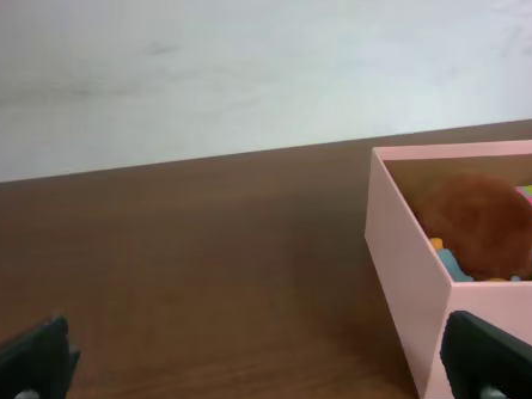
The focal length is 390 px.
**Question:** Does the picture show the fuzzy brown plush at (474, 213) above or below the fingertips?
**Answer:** above

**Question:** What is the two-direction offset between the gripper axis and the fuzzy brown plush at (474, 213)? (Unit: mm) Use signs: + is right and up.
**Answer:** 178, -83

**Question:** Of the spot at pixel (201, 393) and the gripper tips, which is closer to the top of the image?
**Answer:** the gripper tips

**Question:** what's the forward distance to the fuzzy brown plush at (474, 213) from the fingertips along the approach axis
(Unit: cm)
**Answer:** 21.6

